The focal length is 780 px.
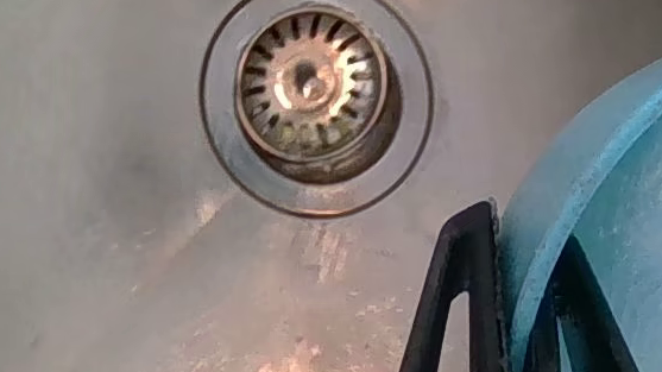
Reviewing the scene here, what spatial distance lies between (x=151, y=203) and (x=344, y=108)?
108mm

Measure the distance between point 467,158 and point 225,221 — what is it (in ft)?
0.446

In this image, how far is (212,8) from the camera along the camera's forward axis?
0.393m

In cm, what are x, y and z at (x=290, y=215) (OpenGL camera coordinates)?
(-1.9, -1.6, -40.5)

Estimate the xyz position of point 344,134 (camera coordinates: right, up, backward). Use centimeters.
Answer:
(0.8, 2.5, -41.3)

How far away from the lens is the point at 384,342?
1.376 feet

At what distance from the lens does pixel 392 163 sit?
16.51 inches

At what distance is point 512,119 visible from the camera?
43.5 centimetres

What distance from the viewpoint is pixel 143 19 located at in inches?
15.12

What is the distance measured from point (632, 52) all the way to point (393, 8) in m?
0.147

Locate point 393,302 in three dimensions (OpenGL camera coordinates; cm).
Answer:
(3.5, -6.4, -42.0)

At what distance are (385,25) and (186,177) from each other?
0.130 meters

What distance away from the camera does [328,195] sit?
41.0 cm

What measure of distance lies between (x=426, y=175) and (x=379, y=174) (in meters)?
0.026

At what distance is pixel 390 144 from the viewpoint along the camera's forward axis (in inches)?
16.50

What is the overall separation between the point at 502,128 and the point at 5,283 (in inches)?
10.32

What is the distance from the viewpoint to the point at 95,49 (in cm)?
37.8

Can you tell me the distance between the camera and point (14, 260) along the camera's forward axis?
36.8cm
